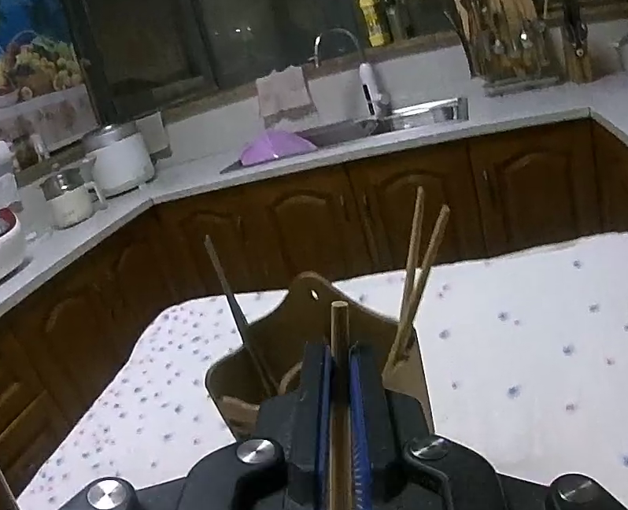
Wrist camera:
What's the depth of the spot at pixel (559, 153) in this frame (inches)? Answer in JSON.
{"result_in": 46.6}
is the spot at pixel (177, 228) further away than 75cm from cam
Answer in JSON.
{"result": true}
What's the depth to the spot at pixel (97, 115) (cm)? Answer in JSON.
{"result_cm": 231.8}
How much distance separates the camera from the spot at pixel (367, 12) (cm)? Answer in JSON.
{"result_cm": 165.8}
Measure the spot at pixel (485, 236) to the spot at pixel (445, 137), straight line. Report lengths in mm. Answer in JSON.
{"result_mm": 318}
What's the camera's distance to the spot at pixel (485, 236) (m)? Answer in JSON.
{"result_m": 1.353}
